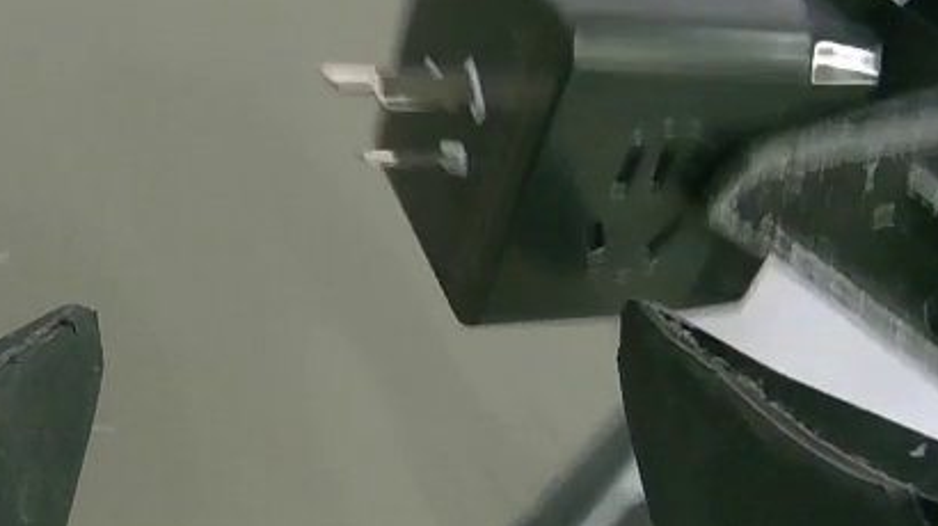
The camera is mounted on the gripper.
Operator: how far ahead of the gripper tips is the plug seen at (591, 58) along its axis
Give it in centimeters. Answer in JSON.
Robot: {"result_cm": 1.8}
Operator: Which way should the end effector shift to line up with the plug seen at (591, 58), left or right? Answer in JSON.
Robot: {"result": "right"}
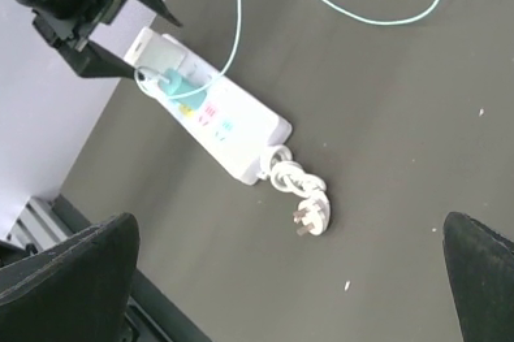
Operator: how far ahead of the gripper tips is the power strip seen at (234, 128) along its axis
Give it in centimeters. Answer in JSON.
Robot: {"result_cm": 29.9}
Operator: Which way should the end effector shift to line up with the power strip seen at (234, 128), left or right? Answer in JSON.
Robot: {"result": "left"}
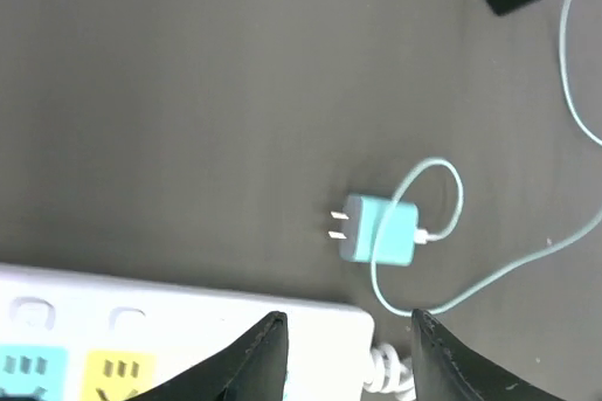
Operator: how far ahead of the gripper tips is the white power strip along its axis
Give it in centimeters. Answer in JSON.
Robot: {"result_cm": 3.1}
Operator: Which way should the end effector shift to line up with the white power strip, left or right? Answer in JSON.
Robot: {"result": "left"}
